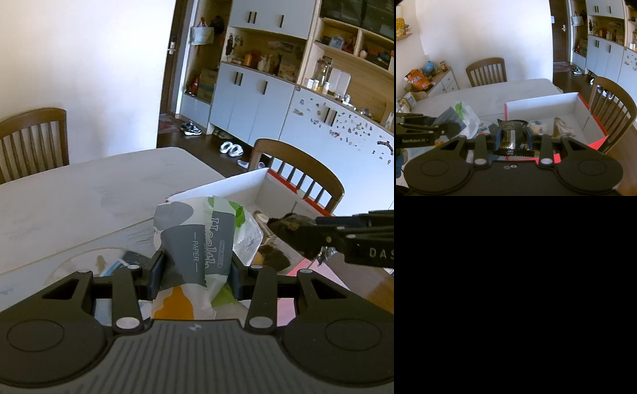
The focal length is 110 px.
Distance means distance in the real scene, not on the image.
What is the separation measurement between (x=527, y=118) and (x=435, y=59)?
4.720ft

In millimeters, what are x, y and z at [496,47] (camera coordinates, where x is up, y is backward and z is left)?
(637, -1158, 205)

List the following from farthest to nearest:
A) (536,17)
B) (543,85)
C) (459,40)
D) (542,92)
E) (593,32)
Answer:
(593,32) > (459,40) > (536,17) > (543,85) > (542,92)

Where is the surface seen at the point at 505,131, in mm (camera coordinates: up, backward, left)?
(-34, -128, 10)

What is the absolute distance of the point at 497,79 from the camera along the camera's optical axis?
1.357 meters

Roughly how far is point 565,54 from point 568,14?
1.205 metres

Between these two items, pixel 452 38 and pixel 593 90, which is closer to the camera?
pixel 593 90

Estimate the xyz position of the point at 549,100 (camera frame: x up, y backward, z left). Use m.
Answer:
(0.006, -0.392, -0.126)

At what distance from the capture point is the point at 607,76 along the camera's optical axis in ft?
4.912

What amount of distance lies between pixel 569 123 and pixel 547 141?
379mm

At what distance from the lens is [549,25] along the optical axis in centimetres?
101.5

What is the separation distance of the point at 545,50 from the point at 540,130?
3.831ft

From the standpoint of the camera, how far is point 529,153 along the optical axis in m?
0.115

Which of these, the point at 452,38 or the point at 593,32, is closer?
the point at 452,38

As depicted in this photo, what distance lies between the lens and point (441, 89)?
39.53 inches

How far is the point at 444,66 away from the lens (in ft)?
3.750

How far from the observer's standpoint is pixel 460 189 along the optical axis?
0.033m

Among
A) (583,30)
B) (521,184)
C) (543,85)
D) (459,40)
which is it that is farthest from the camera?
(583,30)

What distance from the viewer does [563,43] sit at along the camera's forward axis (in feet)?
8.513

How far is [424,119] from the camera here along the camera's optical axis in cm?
16.5

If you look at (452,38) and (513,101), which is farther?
(452,38)

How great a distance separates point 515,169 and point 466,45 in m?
1.378

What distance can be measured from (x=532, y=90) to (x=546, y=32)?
0.901 metres
